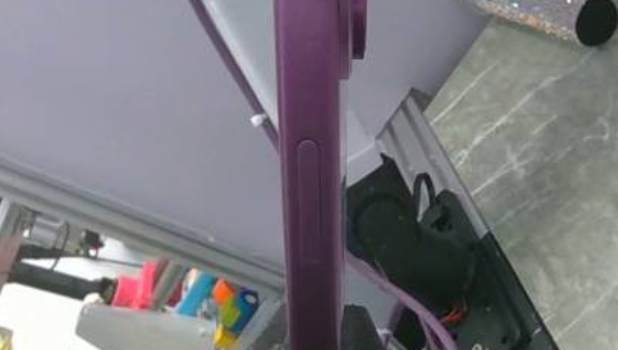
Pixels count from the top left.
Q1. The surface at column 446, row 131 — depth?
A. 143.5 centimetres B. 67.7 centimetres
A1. B. 67.7 centimetres

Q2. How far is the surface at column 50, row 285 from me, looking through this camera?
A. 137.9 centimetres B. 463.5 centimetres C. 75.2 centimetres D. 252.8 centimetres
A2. A. 137.9 centimetres

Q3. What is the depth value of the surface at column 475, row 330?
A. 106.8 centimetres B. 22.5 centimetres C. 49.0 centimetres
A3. C. 49.0 centimetres

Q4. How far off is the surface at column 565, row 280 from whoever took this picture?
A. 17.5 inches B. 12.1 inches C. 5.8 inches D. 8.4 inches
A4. A. 17.5 inches

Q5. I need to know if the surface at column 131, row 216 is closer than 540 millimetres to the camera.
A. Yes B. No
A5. B. No

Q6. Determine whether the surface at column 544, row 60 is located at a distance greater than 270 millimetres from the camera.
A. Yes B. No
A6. A. Yes

